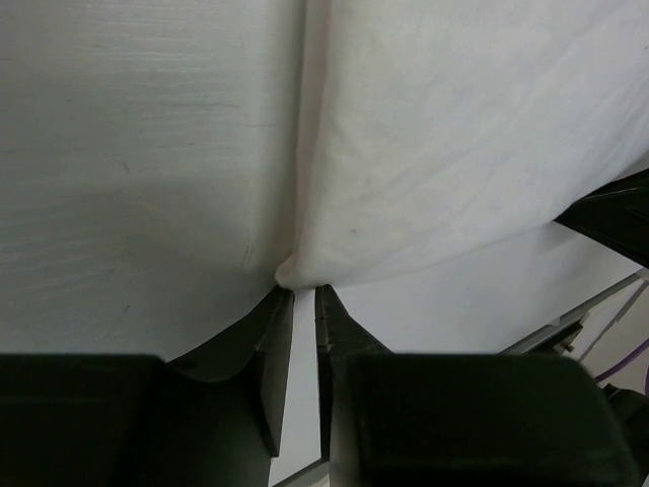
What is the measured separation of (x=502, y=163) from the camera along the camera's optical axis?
0.171m

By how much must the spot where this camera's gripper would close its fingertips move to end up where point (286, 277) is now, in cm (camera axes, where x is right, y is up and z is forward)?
(-0.5, 0.6, -1.0)

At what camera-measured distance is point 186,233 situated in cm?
10.9

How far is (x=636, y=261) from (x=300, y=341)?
0.720 ft

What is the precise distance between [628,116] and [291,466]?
286 millimetres

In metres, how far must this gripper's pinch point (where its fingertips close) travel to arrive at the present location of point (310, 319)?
0.024

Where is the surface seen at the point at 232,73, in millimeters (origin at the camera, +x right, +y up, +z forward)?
(-19, 40, 91)

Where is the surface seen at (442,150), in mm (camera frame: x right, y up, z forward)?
(45, 35, 143)

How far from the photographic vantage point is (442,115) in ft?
0.433

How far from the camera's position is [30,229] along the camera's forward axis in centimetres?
8.7

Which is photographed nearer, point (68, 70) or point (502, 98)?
point (68, 70)

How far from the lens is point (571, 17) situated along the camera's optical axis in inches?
5.53

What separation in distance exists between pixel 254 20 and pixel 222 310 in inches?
3.48

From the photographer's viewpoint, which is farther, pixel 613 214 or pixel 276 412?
pixel 613 214

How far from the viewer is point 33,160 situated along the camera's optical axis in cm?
7.9

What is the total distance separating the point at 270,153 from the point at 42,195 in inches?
2.14

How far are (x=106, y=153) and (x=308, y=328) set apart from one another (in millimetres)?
111

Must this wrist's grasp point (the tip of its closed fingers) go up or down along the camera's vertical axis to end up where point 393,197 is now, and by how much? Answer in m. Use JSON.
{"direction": "up", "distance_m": 0.034}

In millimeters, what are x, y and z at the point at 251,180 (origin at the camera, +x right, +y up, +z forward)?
(-18, 19, 111)

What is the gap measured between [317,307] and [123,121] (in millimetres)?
71

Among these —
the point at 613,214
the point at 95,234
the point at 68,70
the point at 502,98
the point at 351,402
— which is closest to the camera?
the point at 351,402

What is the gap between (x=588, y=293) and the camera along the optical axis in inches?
18.35

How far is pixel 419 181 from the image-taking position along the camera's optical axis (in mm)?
144

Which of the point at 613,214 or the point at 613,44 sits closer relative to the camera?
the point at 613,44

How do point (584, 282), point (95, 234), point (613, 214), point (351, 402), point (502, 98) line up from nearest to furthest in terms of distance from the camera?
point (351, 402)
point (95, 234)
point (502, 98)
point (613, 214)
point (584, 282)

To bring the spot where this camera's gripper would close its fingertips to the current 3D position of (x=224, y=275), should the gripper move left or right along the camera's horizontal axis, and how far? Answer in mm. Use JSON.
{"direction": "left", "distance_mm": 24}

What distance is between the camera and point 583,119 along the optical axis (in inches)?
7.42
